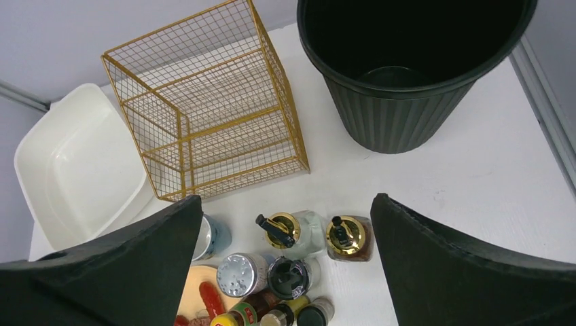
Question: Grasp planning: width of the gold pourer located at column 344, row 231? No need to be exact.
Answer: 36 mm.

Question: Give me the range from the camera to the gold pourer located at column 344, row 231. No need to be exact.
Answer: 252 mm.

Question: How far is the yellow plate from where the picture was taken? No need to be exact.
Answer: 556 mm.

